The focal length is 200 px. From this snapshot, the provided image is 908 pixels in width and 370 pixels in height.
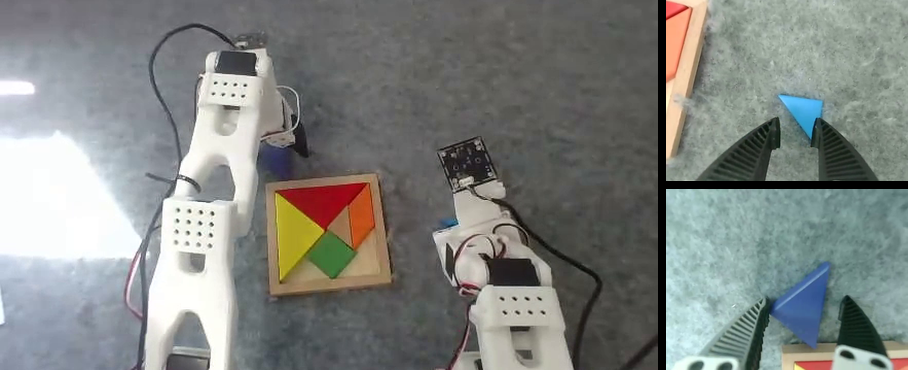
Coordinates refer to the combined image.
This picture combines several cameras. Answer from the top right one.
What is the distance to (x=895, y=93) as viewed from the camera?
6.48 inches

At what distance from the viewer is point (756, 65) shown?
15.5cm

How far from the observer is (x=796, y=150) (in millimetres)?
152

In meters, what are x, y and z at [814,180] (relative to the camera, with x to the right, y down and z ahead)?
(0.021, 0.070, 0.152)

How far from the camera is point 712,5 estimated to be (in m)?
0.155

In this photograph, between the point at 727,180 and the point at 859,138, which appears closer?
the point at 727,180

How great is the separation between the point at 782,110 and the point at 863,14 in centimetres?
10.8

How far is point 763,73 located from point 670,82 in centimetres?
6.5

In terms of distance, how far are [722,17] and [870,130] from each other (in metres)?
0.148

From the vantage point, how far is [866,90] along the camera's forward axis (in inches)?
6.39

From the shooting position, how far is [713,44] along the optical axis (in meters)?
0.153

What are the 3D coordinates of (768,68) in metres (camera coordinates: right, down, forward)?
(-0.014, -0.018, 0.157)

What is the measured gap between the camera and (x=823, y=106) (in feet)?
0.519

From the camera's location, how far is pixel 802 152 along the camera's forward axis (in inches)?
6.00

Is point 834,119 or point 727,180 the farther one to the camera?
point 834,119

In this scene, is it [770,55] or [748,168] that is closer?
[748,168]

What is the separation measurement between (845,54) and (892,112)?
6.3 centimetres

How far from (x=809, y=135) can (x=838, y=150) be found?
0.050 metres

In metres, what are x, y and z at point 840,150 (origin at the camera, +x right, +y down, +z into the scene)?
(0.027, 0.031, 0.099)

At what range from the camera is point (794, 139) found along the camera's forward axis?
15.3cm

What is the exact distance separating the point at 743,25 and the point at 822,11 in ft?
0.215
